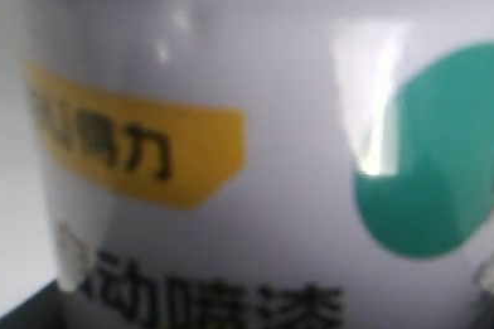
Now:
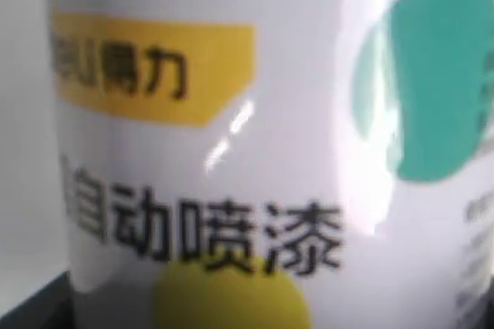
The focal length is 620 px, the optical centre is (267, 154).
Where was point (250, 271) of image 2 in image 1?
moved
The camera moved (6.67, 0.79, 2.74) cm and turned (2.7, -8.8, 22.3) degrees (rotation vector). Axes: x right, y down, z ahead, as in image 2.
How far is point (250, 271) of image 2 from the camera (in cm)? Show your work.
Match in image 1: it moved, so can't triangulate
Estimated depth ~ 6.7 cm
